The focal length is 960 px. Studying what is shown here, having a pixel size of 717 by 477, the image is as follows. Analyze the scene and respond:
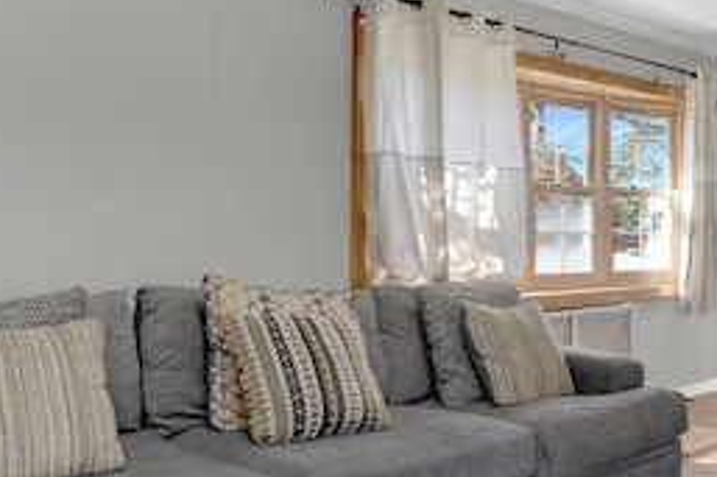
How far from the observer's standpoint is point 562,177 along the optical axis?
5479 millimetres

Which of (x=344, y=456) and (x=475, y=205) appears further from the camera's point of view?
(x=475, y=205)

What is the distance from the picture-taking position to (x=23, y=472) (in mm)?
2650

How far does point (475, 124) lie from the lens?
4528mm

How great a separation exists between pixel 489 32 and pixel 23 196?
224cm

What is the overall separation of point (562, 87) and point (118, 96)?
265cm

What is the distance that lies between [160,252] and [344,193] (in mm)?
859

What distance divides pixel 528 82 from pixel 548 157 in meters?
0.47

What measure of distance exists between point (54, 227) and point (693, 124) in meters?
3.96

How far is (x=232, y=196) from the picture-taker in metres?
3.92

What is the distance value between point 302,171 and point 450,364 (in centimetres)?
104

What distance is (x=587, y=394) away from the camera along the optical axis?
3830 mm

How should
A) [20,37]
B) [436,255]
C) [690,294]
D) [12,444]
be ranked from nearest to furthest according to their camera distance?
1. [12,444]
2. [20,37]
3. [436,255]
4. [690,294]

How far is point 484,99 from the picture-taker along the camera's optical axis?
4575mm

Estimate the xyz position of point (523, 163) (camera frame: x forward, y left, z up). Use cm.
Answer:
(480, -84, 38)

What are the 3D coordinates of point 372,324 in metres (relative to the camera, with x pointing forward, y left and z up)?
(3.69, -0.07, -0.33)

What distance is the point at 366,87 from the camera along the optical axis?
422 centimetres

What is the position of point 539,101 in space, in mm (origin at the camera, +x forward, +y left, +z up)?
(5345, -1026, 773)

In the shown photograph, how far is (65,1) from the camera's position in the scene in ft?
11.6

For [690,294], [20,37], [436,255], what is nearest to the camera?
[20,37]

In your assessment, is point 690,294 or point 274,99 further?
point 690,294

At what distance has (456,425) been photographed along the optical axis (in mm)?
3179

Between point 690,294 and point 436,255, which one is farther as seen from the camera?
point 690,294
